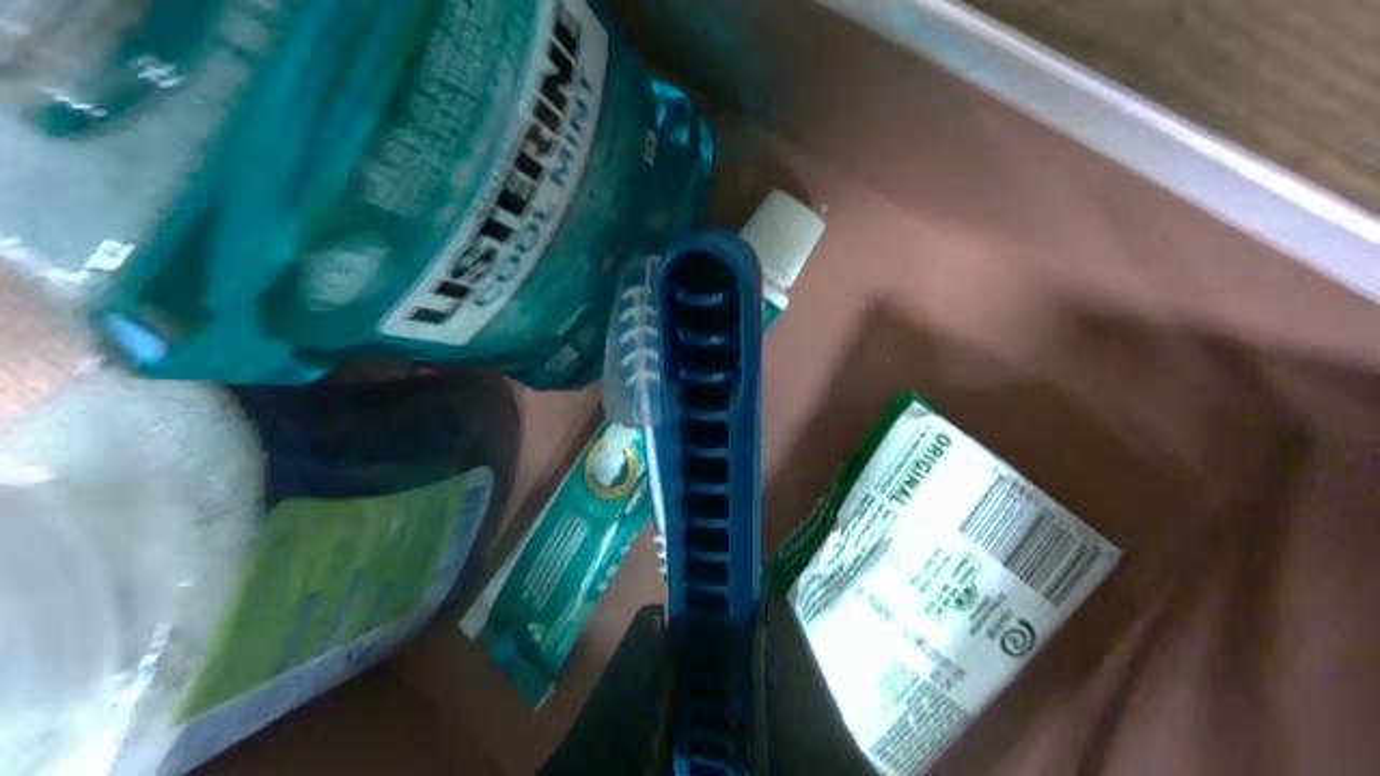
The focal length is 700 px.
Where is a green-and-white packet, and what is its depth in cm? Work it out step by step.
Position in the image: (947, 572)
Edges: (831, 526), (1015, 673)
Size in the image = √((1015 − 831)² + (673 − 526)²) = 236 px
Real size ≈ 4.6 cm
Depth = focal length × real size / size in the image = 700 × 4.6 / 236 = 13.6 cm
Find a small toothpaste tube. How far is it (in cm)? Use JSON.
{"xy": [583, 548], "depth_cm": 18.2}
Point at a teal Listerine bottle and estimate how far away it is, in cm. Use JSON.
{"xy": [410, 195], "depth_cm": 8.4}
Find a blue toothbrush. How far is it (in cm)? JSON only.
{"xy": [701, 432], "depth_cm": 7.7}
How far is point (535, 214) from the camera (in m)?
0.112
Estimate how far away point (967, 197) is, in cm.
14.6
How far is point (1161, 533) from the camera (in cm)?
16.2
